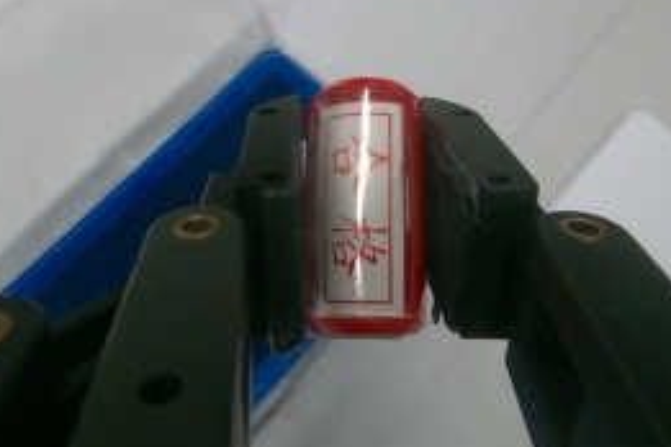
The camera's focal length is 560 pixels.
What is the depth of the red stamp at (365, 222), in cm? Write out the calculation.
Physical size: about 4.8 cm
Edges: (365, 78), (365, 335)
Size in the image = 335 - 78 = 257 px
Depth = focal length * physical size / size in the image = 560 * 4.8 / 257 = 10.5 cm
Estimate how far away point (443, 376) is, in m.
0.184
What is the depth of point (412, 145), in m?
0.105
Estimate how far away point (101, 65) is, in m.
0.215
